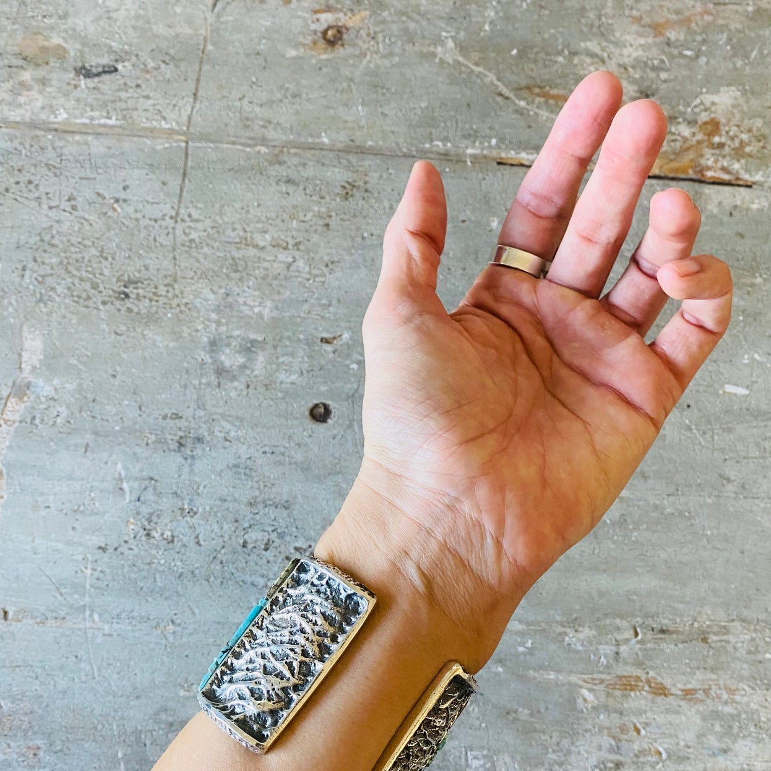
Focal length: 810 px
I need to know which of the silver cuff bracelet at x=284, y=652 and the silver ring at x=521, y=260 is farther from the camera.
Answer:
the silver ring
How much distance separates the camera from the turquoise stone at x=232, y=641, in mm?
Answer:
243 mm
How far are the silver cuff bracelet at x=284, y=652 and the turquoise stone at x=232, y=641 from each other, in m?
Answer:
0.02 m
